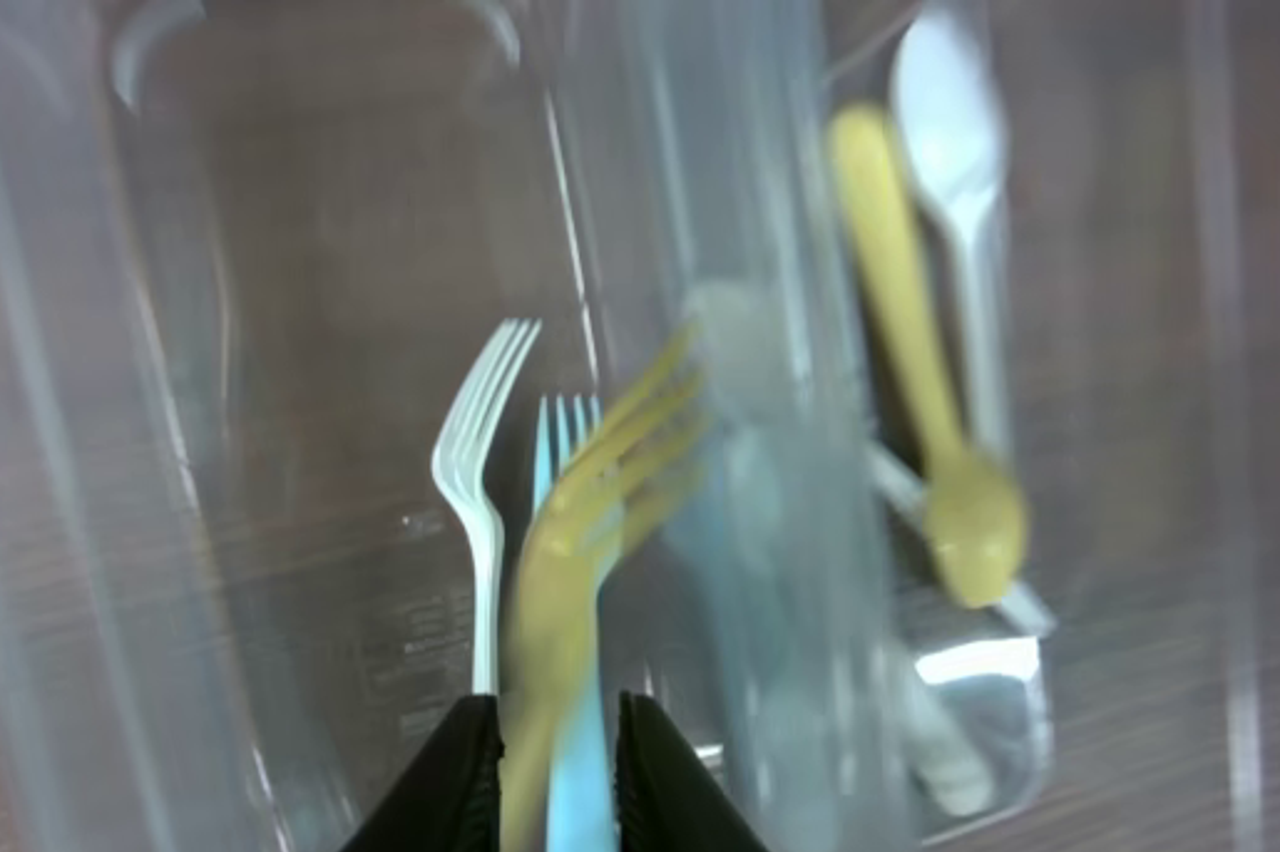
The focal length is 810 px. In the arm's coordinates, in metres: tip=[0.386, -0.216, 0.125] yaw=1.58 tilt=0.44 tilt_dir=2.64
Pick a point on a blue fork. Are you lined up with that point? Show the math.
Blue fork: pixel (582, 845)
Where the gripper would land: (453, 533)
Gap right in the picture: about 0.036 m
Gap up in the picture: about -0.089 m
Picture right, in the arm's axes = (cos(yaw), sin(yaw)) = (cos(1.58), sin(1.58)) = (-0.009, 1.000)
Picture up, in the arm's axes = (-sin(yaw), cos(yaw)) = (-1.000, -0.009)
Move = gap right * picture right + gap up * picture up = 0.036 * (-0.009, 1.000) + (-0.089) * (-1.000, -0.009) = (0.089, 0.037) m
New position = tip + move = (0.386, -0.216) + (0.089, 0.037) = (0.475, -0.179) m
Distance to move = sqrt(0.089^2 + 0.037^2) = 0.096 m
Lined up (within 0.02 m)? 0.096 >= 0.02, so no
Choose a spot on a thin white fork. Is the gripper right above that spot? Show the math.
Thin white fork: pixel (461, 448)
Where the gripper would land: (453, 533)
Gap right in the picture: about 0.002 m
Gap up in the picture: about 0.024 m
Picture right, in the arm's axes = (cos(yaw), sin(yaw)) = (cos(1.58), sin(1.58)) = (-0.009, 1.000)
Picture up, in the arm's axes = (-sin(yaw), cos(yaw)) = (-1.000, -0.009)
Move = gap right * picture right + gap up * picture up = 0.002 * (-0.009, 1.000) + 0.024 * (-1.000, -0.009) = (-0.024, 0.002) m
New position = tip + move = (0.386, -0.216) + (-0.024, 0.002) = (0.362, -0.214) m
Distance to move = sqrt((-0.024)^2 + 0.002^2) = 0.024 m
Lined up (within 0.02 m)? 0.024 >= 0.02, so no
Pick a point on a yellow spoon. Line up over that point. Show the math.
Yellow spoon: pixel (975, 512)
Where the gripper would land: (453, 533)
Gap right in the picture: about 0.159 m
Gap up in the picture: about 0.004 m
Picture right, in the arm's axes = (cos(yaw), sin(yaw)) = (cos(1.58), sin(1.58)) = (-0.009, 1.000)
Picture up, in the arm's axes = (-sin(yaw), cos(yaw)) = (-1.000, -0.009)
Move = gap right * picture right + gap up * picture up = 0.159 * (-0.009, 1.000) + 0.004 * (-1.000, -0.009) = (-0.005, 0.159) m
New position = tip + move = (0.386, -0.216) + (-0.005, 0.159) = (0.381, -0.057) m
Distance to move = sqrt((-0.005)^2 + 0.159^2) = 0.159 m
Lined up already (within 0.02 m)? 0.159 >= 0.02, so no
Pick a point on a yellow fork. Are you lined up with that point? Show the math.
Yellow fork: pixel (632, 473)
Where the gripper would land: (453, 533)
Gap right in the picture: about 0.051 m
Gap up in the picture: about 0.017 m
Picture right, in the arm's axes = (cos(yaw), sin(yaw)) = (cos(1.58), sin(1.58)) = (-0.009, 1.000)
Picture up, in the arm's axes = (-sin(yaw), cos(yaw)) = (-1.000, -0.009)
Move = gap right * picture right + gap up * picture up = 0.051 * (-0.009, 1.000) + 0.017 * (-1.000, -0.009) = (-0.017, 0.051) m
New position = tip + move = (0.386, -0.216) + (-0.017, 0.051) = (0.369, -0.165) m
Distance to move = sqrt((-0.017)^2 + 0.051^2) = 0.054 m
Lined up (within 0.02 m)? 0.054 >= 0.02, so no
